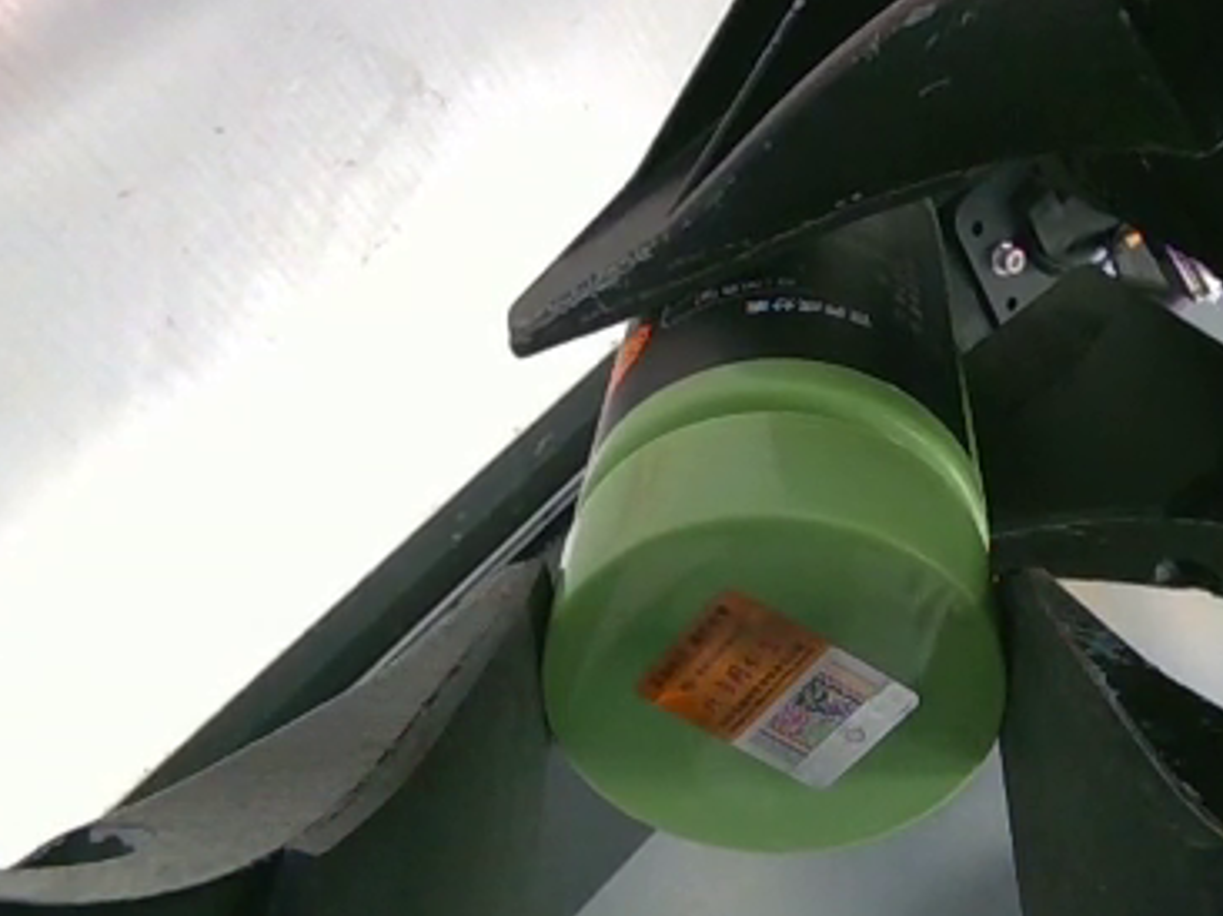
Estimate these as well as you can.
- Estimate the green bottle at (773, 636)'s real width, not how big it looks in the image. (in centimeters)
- ~4.6 cm
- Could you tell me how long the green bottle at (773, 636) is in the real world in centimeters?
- ~6.9 cm
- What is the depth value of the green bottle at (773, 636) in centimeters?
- ~13.6 cm
